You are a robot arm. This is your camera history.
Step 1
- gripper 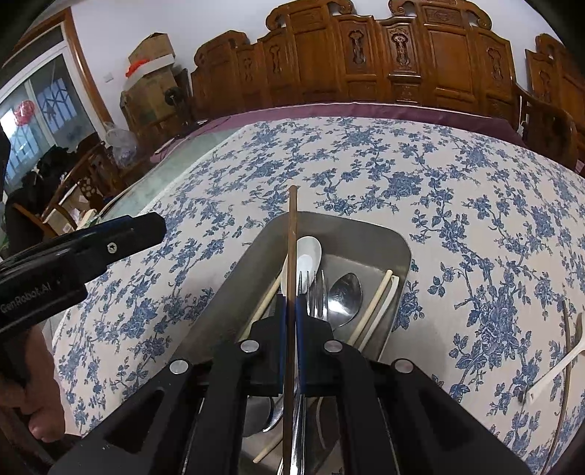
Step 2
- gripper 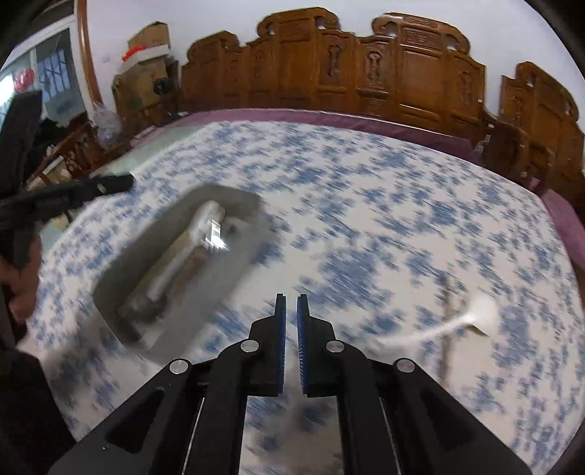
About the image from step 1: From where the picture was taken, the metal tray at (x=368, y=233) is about 6.9 inches away.
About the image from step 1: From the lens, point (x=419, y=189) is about 10.1 inches away.
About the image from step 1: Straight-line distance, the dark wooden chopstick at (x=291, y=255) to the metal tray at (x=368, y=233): 2.8 inches.
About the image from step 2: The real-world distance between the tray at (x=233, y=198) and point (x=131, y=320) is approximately 7.8 inches.
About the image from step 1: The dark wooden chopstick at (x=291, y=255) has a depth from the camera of 5.5 inches.
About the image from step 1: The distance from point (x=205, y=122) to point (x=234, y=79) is 15.6 inches.
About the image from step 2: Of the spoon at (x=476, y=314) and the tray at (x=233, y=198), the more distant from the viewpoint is the tray.
